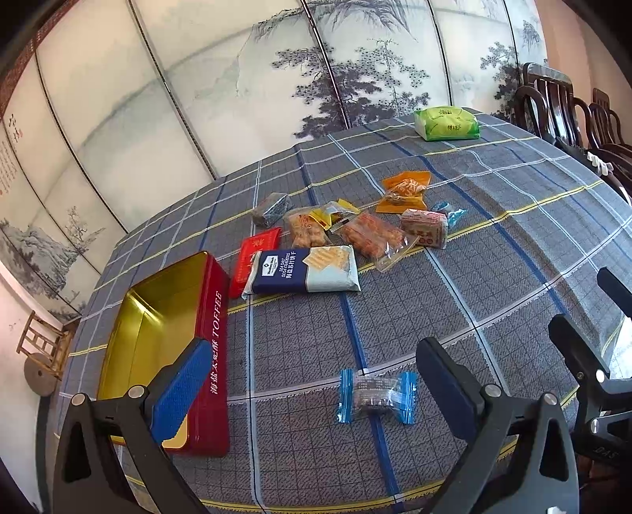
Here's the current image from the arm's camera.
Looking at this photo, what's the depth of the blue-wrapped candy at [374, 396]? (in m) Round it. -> around 0.15 m
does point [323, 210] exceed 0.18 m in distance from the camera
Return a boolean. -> true
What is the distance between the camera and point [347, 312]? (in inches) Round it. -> around 9 in
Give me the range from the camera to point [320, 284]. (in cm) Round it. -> around 24 cm
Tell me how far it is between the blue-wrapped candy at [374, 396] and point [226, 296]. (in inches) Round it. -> around 8 in
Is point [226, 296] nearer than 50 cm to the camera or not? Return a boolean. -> true
